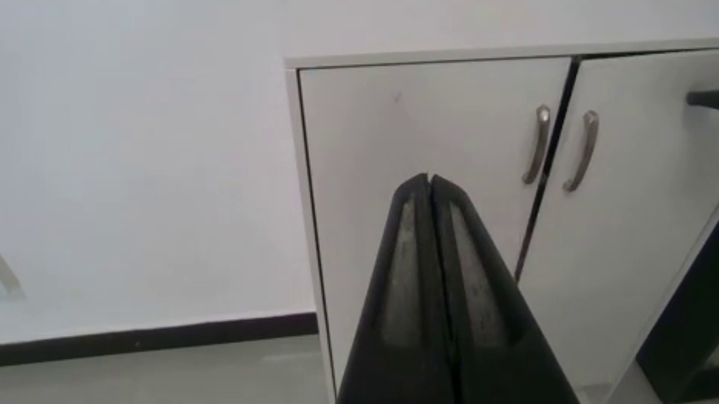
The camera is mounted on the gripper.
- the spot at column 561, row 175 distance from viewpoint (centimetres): 53
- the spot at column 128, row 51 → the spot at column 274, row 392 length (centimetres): 69
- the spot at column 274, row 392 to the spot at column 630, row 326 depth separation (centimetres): 28
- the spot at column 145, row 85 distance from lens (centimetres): 72
